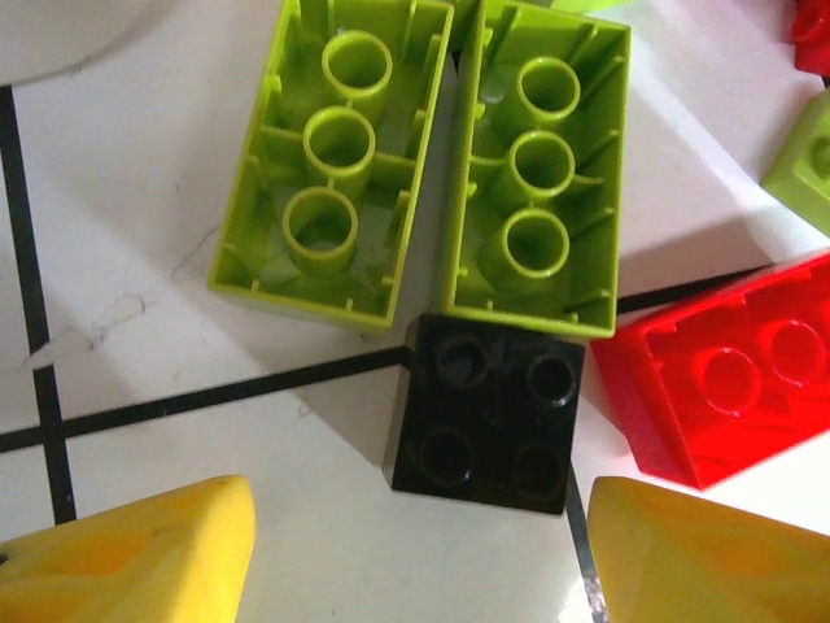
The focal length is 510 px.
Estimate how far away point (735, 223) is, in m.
0.127
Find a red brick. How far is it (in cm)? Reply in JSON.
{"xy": [726, 377], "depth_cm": 9.7}
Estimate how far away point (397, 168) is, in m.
0.098
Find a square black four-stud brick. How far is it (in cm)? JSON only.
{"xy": [485, 409], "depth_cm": 9.0}
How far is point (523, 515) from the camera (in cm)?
10.9
